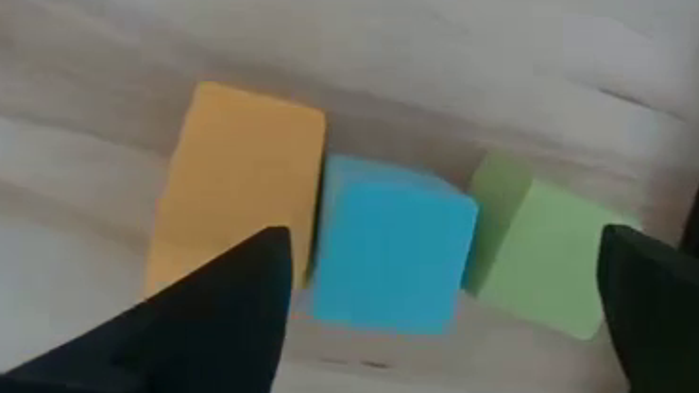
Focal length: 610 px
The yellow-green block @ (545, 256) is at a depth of 126 millimetres.
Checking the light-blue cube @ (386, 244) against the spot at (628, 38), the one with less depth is the light-blue cube @ (386, 244).
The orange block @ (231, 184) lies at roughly 123 millimetres from the camera.
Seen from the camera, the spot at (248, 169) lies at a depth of 124 millimetres.
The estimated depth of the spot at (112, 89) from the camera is 133 millimetres.
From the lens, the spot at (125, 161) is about 137 millimetres away.
